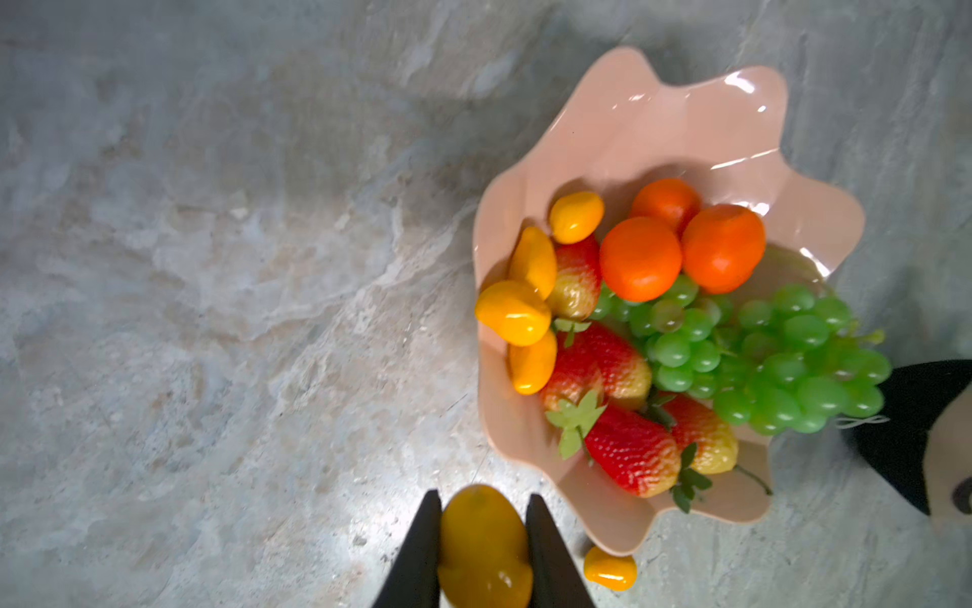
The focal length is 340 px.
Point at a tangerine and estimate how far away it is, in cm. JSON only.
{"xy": [639, 248], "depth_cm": 18.6}
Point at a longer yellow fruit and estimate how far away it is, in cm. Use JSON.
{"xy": [511, 309], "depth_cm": 16.1}
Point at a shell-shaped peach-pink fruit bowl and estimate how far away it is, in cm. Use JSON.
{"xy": [633, 131], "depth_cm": 19.7}
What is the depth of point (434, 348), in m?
0.221
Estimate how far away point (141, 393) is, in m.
0.188
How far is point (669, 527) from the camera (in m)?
0.273
